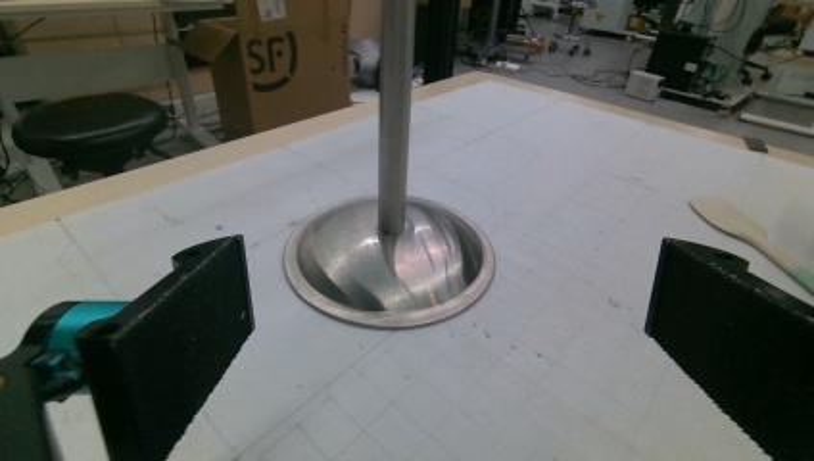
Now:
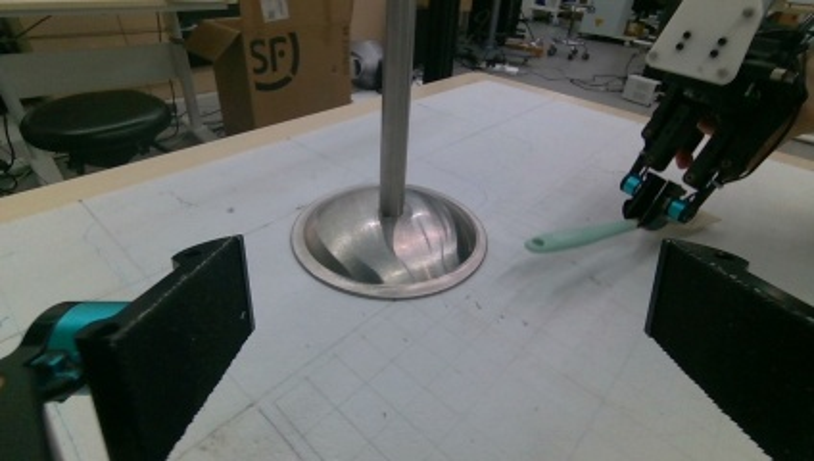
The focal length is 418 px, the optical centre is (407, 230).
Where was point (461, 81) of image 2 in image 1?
[463, 81]
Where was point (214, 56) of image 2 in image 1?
[210, 57]
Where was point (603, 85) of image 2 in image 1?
[605, 81]
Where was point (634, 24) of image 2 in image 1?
[635, 18]
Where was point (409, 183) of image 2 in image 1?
[410, 194]
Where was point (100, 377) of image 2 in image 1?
on the gripper
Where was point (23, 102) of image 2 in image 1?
[18, 106]
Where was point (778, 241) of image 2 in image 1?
[808, 253]
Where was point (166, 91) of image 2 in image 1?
[163, 93]
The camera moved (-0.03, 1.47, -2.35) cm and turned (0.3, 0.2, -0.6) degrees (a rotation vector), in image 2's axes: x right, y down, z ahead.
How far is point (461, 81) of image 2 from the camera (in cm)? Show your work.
In image 1: (463, 81)
Lens distortion: small
With the camera's turn undone = (463, 81) rotated by (-0.3, -0.2, 0.6) degrees = (463, 84)
Disparity in y = 84 - 81 = 3 px, too small to triangulate
Depth: about 73.9 cm
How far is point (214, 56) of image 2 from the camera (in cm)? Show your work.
In image 1: (210, 57)
Lens distortion: small
With the camera's turn undone = (210, 57) rotated by (-0.3, -0.2, 0.6) degrees = (210, 57)
Disparity in x = 210 - 214 = -4 px, too small to triangulate
Depth: about 155.8 cm
